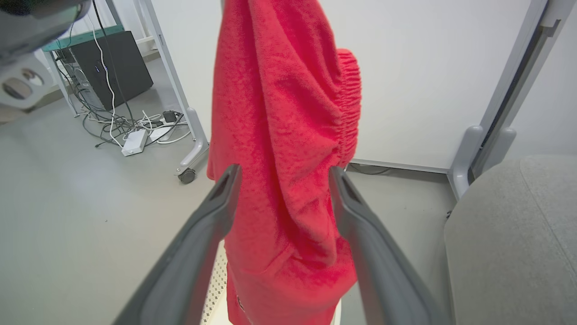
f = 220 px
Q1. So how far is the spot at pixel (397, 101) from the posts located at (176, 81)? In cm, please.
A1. 76.9 cm

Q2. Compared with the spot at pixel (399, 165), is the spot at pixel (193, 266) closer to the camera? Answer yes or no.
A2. Yes

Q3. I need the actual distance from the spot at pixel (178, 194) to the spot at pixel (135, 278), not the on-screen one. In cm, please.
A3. 32.1 cm

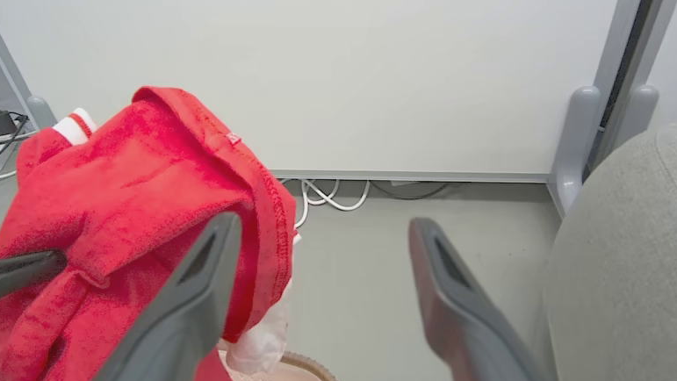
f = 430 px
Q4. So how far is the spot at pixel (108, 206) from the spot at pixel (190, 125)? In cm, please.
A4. 4.9 cm

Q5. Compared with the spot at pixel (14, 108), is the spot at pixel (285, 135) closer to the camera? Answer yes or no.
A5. Yes

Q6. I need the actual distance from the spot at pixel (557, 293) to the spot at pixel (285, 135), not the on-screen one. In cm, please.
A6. 50.5 cm

